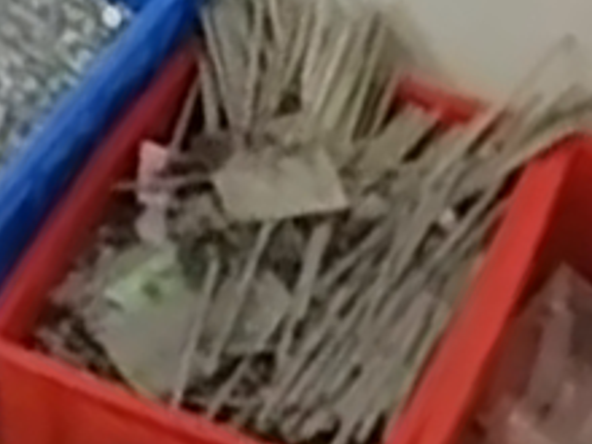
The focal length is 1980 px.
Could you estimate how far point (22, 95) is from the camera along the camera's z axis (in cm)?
156.2

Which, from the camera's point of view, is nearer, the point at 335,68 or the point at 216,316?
the point at 216,316

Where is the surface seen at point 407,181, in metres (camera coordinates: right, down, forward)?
(0.087, -0.032, 1.559)

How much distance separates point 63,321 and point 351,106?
322mm

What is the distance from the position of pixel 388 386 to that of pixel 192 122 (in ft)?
1.074

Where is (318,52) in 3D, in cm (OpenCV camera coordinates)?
(1.9, -14.1, 165.5)

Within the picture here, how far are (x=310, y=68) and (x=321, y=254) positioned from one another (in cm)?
22.1

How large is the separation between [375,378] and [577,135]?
0.280 m

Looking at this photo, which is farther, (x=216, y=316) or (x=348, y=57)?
(x=348, y=57)

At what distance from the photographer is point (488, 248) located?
1.500 meters

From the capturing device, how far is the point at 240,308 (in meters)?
1.428

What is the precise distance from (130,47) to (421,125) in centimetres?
24.6

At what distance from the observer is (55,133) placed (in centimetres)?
151.0

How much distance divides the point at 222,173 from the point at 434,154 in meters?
0.168

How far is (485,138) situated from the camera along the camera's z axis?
5.161 feet

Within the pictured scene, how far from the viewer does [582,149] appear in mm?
1545

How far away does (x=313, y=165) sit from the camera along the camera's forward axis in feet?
5.061

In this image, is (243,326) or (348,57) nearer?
(243,326)

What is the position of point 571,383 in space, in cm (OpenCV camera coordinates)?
(21.3, 12.5, 156.7)

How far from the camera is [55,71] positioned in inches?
63.49

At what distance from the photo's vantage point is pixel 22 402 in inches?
55.49
